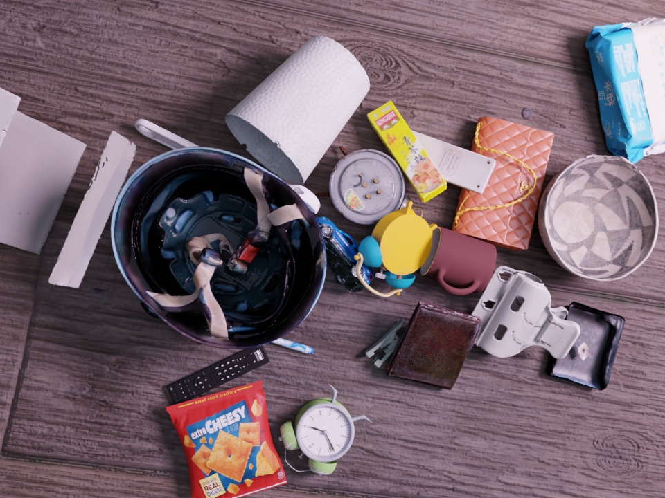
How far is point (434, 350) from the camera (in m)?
0.866
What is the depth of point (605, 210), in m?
0.871
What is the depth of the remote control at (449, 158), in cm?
89.5
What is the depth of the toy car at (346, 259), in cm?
88.1
